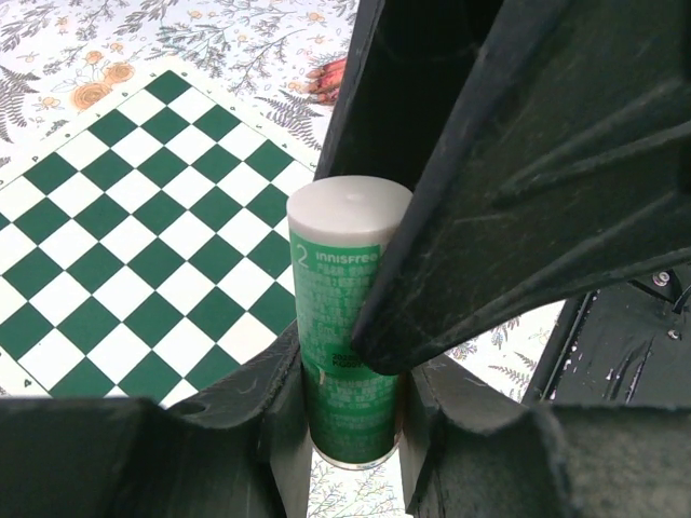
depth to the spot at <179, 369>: 15.0 inches
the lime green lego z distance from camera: No lime green lego in this image
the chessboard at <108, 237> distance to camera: 16.9 inches
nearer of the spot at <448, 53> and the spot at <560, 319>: The spot at <448, 53>
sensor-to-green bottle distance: 3.3 inches
